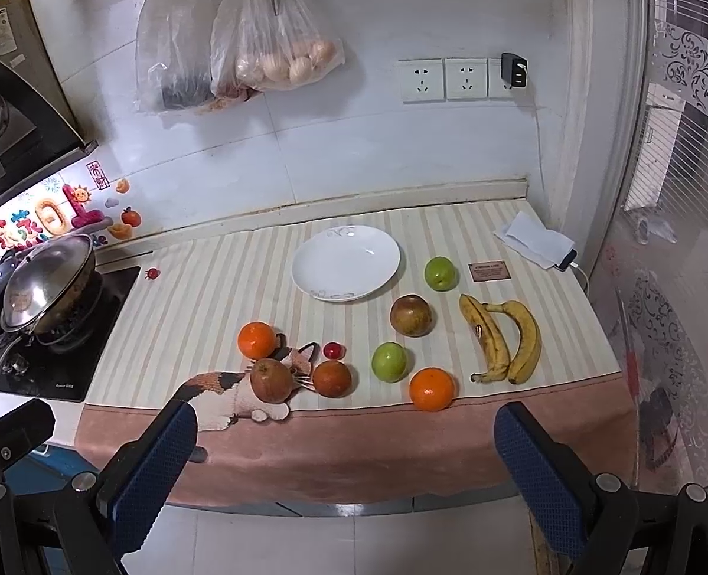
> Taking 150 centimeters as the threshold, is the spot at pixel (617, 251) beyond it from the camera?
no
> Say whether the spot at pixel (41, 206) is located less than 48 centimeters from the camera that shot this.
no
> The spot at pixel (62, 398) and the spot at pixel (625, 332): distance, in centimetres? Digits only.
122.8
